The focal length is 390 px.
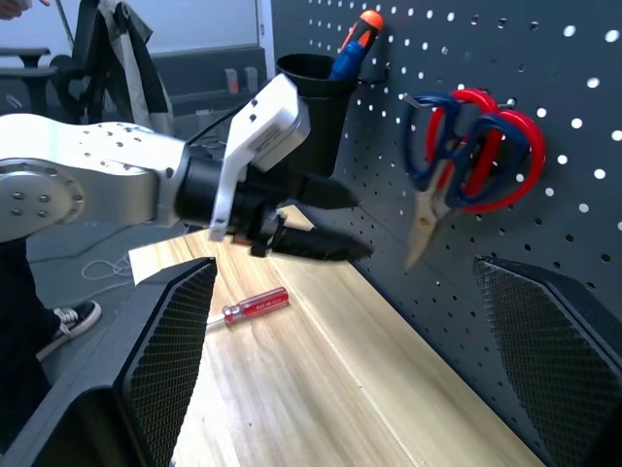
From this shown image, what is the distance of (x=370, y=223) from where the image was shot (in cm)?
47.0

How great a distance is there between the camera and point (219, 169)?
25.2 centimetres

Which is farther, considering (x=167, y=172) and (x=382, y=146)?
(x=382, y=146)

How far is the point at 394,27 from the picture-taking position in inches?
13.12

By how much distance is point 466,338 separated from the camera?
1.214ft

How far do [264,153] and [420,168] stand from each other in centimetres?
17.5

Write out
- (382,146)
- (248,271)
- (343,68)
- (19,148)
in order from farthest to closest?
(248,271) > (382,146) > (343,68) > (19,148)

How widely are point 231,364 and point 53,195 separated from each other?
0.872 feet

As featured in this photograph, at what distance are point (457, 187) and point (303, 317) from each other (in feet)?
0.848

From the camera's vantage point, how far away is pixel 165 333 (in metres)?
0.071

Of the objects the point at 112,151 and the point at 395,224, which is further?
the point at 395,224

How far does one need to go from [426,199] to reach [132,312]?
0.296 m

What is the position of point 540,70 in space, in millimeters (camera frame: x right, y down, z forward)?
(143, -99, 230)

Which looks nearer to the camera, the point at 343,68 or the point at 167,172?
the point at 167,172

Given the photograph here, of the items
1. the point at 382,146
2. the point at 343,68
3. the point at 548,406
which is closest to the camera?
the point at 548,406

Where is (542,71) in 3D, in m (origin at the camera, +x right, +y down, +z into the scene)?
(0.144, -0.098, 0.229)

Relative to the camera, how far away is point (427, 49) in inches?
12.05

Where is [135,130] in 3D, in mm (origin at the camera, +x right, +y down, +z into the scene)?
(-111, -67, 250)

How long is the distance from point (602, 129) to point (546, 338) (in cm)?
19.5

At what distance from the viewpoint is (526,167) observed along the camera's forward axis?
251 millimetres

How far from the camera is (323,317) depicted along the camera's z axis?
468mm

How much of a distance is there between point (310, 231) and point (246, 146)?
0.080 metres

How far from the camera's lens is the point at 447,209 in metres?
0.321
